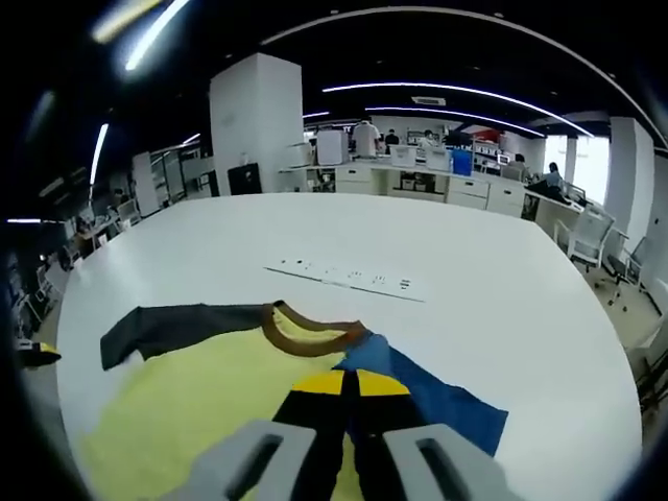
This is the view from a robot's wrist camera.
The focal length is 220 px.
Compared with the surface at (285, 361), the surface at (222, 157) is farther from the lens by 2.25 m.
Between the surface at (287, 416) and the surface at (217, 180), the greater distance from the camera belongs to the surface at (217, 180).
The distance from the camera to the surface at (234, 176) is 2.35 m.
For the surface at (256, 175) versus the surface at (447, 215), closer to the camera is the surface at (447, 215).
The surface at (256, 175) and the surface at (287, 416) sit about 2.78 m from each other.
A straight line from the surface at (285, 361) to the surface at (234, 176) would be 2.79 m long.
